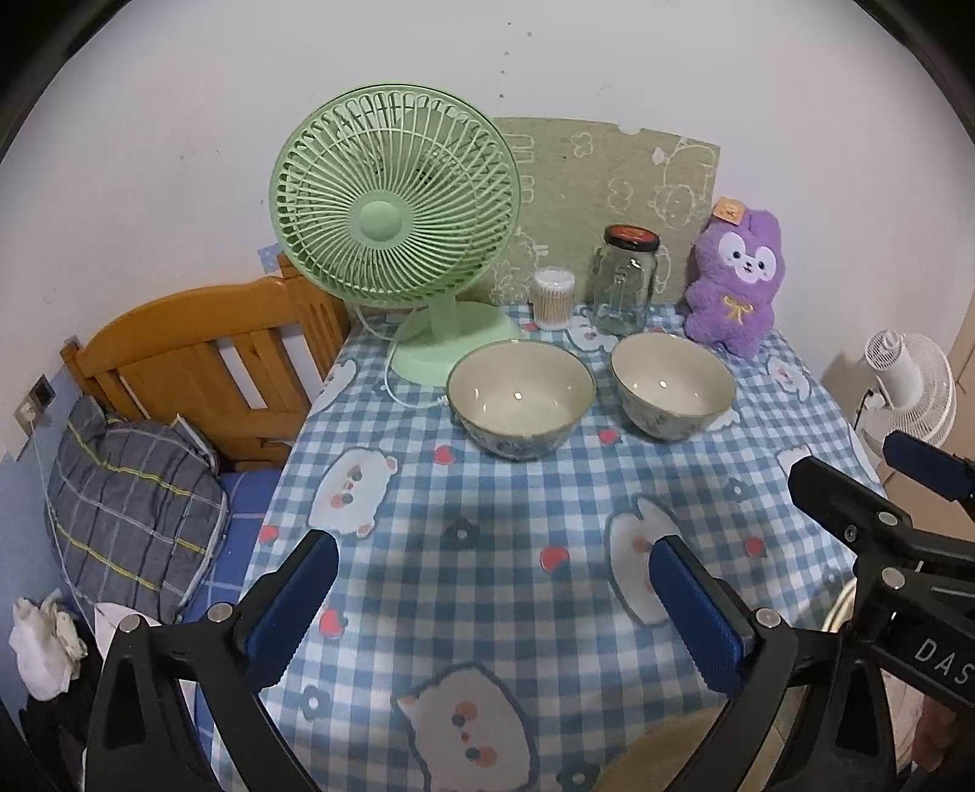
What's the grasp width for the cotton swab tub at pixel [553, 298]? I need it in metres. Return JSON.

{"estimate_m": 0.058}

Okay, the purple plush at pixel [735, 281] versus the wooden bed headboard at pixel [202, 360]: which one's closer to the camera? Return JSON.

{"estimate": "purple plush"}

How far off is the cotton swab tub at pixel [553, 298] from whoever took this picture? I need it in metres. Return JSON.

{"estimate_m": 0.453}

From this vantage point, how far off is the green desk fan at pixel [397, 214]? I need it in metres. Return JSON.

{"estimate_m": 0.242}

